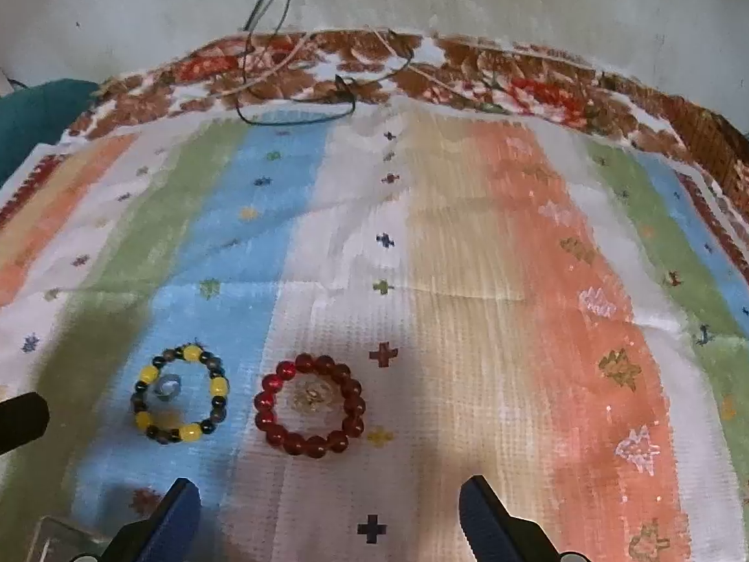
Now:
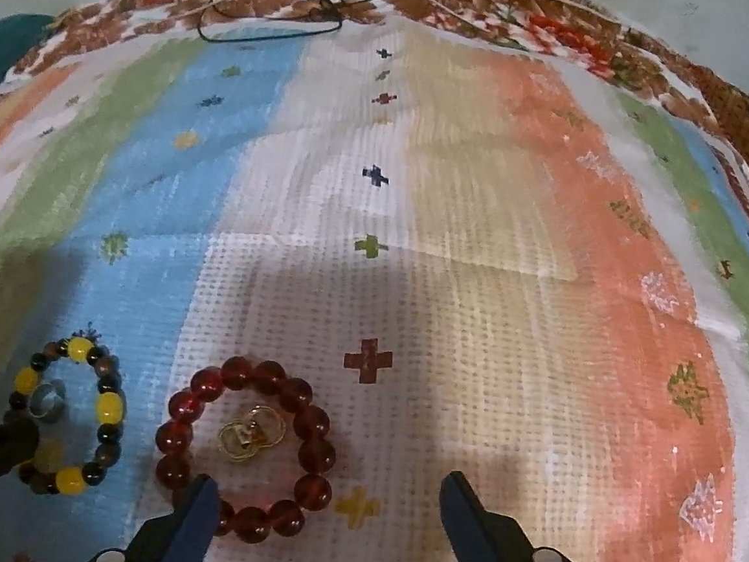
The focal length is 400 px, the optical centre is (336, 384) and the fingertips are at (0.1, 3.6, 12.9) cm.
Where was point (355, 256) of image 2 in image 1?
[373, 294]
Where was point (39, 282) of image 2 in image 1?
[148, 311]
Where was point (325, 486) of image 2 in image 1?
[360, 422]
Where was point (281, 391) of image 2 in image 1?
[332, 372]
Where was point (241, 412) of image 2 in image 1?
[307, 385]
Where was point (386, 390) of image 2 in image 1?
[395, 370]
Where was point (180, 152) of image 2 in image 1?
[246, 222]
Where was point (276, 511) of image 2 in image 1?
[331, 438]
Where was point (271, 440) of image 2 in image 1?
[326, 400]
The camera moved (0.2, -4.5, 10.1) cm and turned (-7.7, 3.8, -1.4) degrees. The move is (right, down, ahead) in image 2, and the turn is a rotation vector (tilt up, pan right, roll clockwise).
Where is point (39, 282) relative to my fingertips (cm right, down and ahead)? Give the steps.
Match in image 1: (148, 311)
Lens distortion: too large to triangulate
Depth: about 18.5 cm
Right of the camera: about -17.8 cm
Down from the camera: about -6.1 cm
Offset = (right, down, depth) - fingertips = (-17.8, -6.1, 18.5) - (0.1, 3.6, 12.9) = (-17.9, -9.7, 5.6) cm
If I closed now, would that point be between the fingertips? no
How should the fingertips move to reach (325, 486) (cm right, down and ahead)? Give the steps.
Match in image 1: (360, 422)
Lens distortion: small
With the camera's turn undone = (360, 422) rotated by (7.7, -3.8, 1.4) degrees = (333, 368)
Parallax in y = 368 - 486 = -118 px
Pixels from centre = 368 - 384 = -16 px
Depth = (focal length * move down - pixels from centre * move ahead) / parallax = (400 * (-4.5) - (-16) * 10.1) / (-118) = (-1800 - (-161.6)) / (-118) = -1638.4 / (-118) = 13.9 cm
Right of the camera = (x - centre x) * depth / focal length = (325 - 336) * 13.9 / 400 = -0.4 cm
Down from the camera = (y - centre y) * depth / focal length = (486 - 384) * 13.9 / 400 = 3.5 cm
Offset = (right, down, depth) - fingertips = (-0.4, 3.5, 13.9) - (0.1, 3.6, 12.9) = (-0.5, -0.1, 1.0) cm
If I closed now, would that point be between the fingertips? maybe
